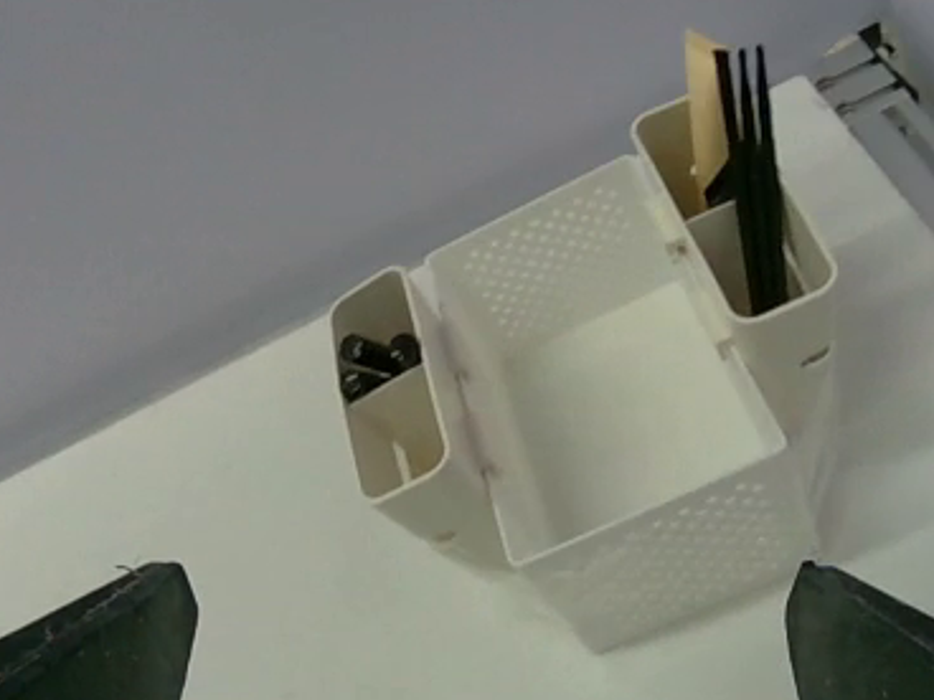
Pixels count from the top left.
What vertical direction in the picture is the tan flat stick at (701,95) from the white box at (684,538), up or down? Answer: up
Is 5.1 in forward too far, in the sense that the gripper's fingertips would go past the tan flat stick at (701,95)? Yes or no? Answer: No
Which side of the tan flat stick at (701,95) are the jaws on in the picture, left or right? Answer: left
